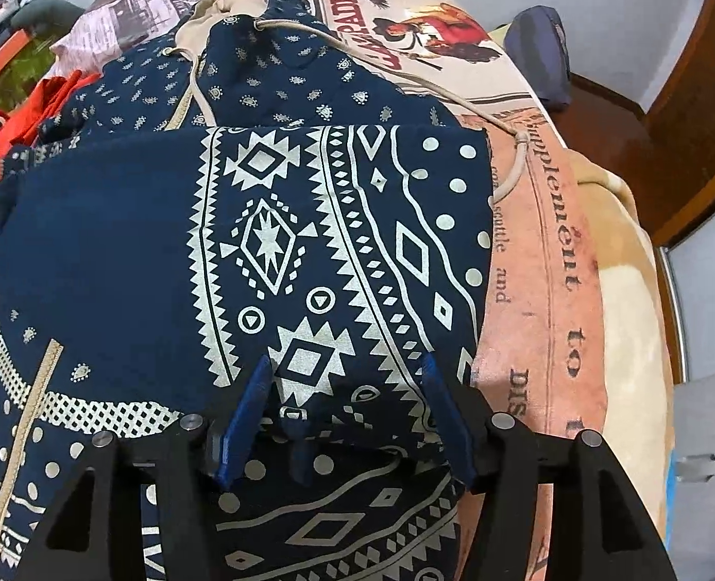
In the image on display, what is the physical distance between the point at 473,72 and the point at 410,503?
0.35m

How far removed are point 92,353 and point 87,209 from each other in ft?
0.31

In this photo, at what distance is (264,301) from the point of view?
4.79 inches

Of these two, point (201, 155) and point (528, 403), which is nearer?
point (528, 403)

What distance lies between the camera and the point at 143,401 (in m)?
0.10

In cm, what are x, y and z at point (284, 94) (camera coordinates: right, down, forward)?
(-4.6, -12.8, 17.5)

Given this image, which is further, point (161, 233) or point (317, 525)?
point (161, 233)

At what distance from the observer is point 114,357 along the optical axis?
103mm

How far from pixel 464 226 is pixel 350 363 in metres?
0.07

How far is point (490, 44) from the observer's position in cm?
28.7

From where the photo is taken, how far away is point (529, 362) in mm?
126

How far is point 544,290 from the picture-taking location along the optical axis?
0.14m

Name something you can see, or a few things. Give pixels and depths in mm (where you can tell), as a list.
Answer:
- wooden door [702,84]
- printed bedspread [549,229]: 148 mm

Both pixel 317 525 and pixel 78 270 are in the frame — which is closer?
pixel 317 525

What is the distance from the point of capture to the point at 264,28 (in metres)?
0.16

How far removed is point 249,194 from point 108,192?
3.79 inches

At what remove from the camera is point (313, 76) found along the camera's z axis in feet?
0.59

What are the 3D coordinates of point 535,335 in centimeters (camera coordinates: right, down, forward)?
(8.2, 2.1, 12.9)
